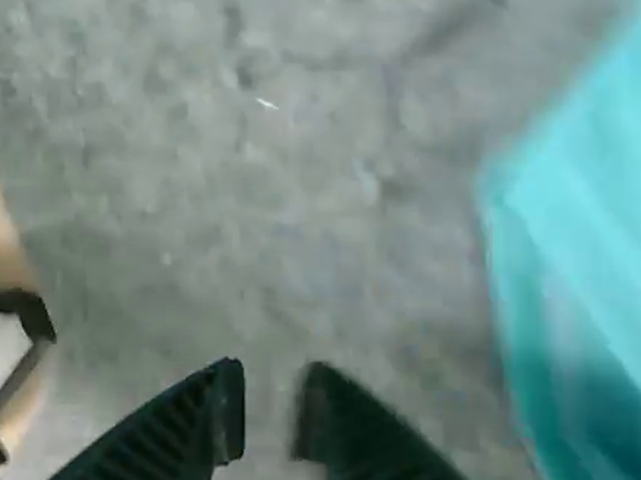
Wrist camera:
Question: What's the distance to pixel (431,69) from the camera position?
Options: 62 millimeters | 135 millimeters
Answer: 135 millimeters

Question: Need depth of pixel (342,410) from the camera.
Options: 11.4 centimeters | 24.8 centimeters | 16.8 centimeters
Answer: 11.4 centimeters

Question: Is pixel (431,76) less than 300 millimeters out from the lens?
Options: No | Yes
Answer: Yes

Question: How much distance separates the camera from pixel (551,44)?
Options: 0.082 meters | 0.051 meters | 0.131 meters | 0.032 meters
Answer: 0.131 meters

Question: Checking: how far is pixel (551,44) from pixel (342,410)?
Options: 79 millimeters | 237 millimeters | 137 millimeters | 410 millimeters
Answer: 79 millimeters

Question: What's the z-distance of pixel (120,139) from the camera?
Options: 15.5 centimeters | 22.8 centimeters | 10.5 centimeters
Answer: 15.5 centimeters

